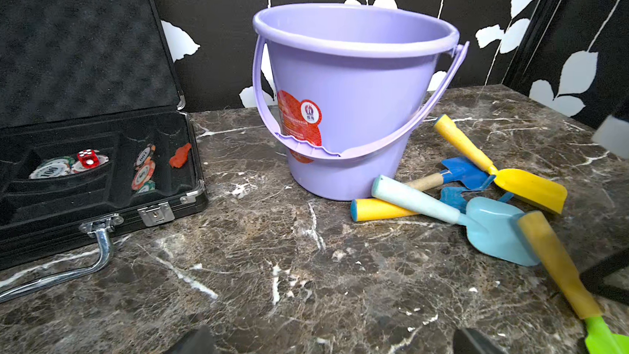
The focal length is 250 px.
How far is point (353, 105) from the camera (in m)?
0.228
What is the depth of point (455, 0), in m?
0.553
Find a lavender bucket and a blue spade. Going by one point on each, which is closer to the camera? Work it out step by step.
Lavender bucket: pixel (367, 97), depth ≈ 22.2 cm
Blue spade: pixel (464, 172), depth ≈ 37.1 cm
Compare the depths: 22.2 < 37.1
Answer: lavender bucket
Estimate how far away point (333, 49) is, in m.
0.189
